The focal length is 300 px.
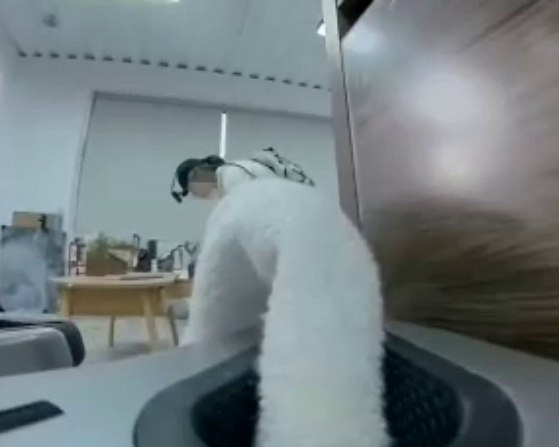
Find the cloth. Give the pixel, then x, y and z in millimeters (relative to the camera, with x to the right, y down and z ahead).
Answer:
(301,351), at (5, 37, 85)

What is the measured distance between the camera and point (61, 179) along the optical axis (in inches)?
131.34

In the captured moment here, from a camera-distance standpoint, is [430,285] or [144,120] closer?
[430,285]

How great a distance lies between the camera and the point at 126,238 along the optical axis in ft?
12.262

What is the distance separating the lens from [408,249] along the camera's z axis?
125mm

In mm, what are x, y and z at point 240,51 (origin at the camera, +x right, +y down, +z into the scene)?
(-562, -2138, 3372)

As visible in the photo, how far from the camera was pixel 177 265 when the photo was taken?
141.89 inches

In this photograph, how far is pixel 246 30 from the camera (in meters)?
2.958

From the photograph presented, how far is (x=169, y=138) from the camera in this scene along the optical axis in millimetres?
3964

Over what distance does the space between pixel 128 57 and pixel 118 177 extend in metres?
1.565

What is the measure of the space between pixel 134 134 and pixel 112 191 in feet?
2.656

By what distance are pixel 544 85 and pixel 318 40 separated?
3731mm

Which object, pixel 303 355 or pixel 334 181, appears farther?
pixel 334 181

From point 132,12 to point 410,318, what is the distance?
3.729 m

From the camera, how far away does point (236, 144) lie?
4232mm

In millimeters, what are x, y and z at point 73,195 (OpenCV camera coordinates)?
(-2545, -261, 3391)

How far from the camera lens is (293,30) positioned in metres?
2.943

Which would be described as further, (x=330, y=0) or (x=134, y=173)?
(x=134, y=173)
